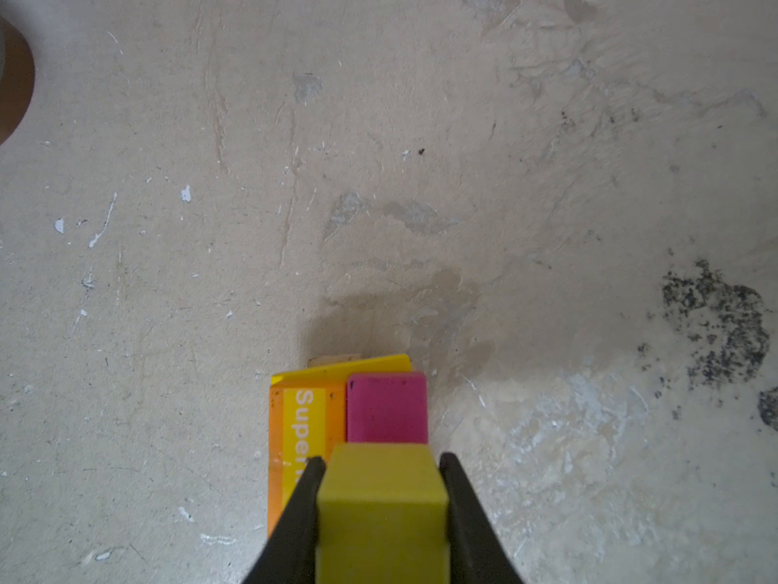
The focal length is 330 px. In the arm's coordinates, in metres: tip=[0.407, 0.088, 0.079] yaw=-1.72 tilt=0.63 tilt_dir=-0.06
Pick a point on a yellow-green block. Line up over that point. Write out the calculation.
Yellow-green block: pixel (380, 493)
Going straight down, the gripper lands at: (371, 477)
Error right in the image ~ 0.003 m
Error up in the image ~ 0.005 m (as if seen from straight overhead; perspective puts the point's pixel below the landing spot)
Image right, in the arm's axes = (cos(yaw), sin(yaw)) = (cos(-1.72), sin(-1.72)) = (-0.149, -0.989)
Image up, in the arm's axes = (-sin(yaw), cos(yaw)) = (0.989, -0.149)
Move = error right * image right + error up * image up = 0.003 * (-0.149, -0.989) + 0.005 * (0.989, -0.149) = (0.004, -0.004) m
New position = tip + move = (0.407, 0.088) + (0.004, -0.004) = (0.411, 0.084) m
Distance to move = sqrt(0.004**2 + (-0.004)**2) = 0.006 m
Lined up already (within 0.02 m)? 0.006 < 0.02, so yes
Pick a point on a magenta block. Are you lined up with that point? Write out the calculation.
Magenta block: pixel (387, 398)
Going straight down, the gripper lands at: (371, 477)
Error right in the image ~ 0.004 m
Error up in the image ~ 0.018 m
Image right, in the arm's axes = (cos(yaw), sin(yaw)) = (cos(-1.72), sin(-1.72)) = (-0.149, -0.989)
Image up, in the arm's axes = (-sin(yaw), cos(yaw)) = (0.989, -0.149)
Move = error right * image right + error up * image up = 0.004 * (-0.149, -0.989) + 0.018 * (0.989, -0.149) = (0.017, -0.007) m
New position = tip + move = (0.407, 0.088) + (0.017, -0.007) = (0.424, 0.081) m
Distance to move = sqrt(0.017**2 + (-0.007)**2) = 0.018 m
Lined up (within 0.02 m)? 0.018 < 0.02, so yes
